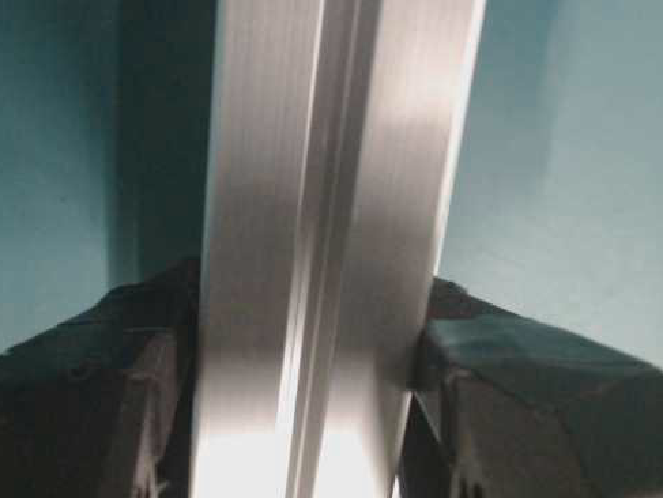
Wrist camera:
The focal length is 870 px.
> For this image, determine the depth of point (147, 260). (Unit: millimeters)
163 millimeters
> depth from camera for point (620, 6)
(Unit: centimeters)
14.3 centimeters
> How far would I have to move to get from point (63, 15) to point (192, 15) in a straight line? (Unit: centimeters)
2.1 centimeters
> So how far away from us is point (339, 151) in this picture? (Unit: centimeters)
11.0 centimeters
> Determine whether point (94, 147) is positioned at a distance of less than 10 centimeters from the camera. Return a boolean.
False
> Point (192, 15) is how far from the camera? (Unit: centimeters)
13.7 centimeters
